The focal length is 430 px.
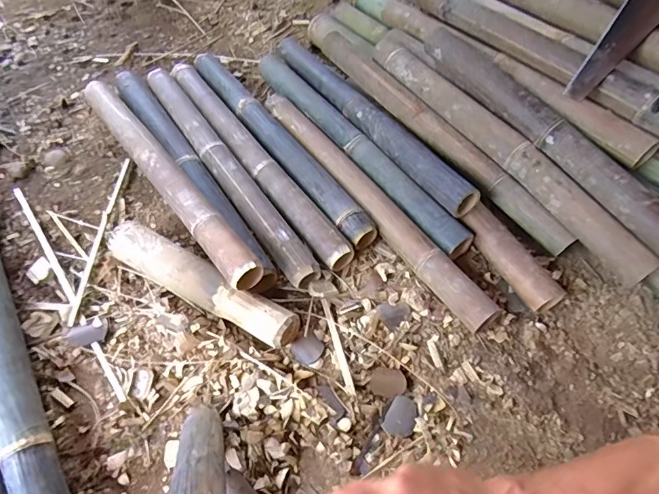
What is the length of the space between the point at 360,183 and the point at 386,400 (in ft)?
1.25

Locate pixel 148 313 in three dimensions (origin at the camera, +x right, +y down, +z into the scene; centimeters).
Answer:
(-29.9, 11.1, 70.9)

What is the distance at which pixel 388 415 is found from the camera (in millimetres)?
632

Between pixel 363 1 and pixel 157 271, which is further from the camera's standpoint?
pixel 363 1

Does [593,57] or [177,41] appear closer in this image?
[593,57]

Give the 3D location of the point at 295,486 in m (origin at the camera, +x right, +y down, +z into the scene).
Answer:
(-0.048, 0.333, 0.595)

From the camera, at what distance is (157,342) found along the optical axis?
68.5cm

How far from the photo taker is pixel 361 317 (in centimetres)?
69.8

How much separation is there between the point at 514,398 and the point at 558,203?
330 millimetres

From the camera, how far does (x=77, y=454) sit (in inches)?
24.16

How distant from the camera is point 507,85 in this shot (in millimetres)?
764

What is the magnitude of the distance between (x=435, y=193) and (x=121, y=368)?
0.59 metres

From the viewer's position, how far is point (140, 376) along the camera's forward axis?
2.144 ft

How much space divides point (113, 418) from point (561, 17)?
1039 millimetres

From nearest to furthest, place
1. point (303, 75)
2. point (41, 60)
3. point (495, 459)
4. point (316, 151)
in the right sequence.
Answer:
point (495, 459) < point (316, 151) < point (303, 75) < point (41, 60)

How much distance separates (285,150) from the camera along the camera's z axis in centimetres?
85.6

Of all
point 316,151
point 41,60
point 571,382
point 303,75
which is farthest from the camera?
point 41,60

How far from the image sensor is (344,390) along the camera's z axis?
64.8cm

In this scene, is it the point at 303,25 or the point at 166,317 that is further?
the point at 303,25

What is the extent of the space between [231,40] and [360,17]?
0.35 metres

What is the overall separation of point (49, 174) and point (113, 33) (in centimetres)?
50.9

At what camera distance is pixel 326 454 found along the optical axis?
0.61 metres

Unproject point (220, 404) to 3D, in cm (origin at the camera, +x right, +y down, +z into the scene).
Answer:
(-16.5, 23.7, 64.8)
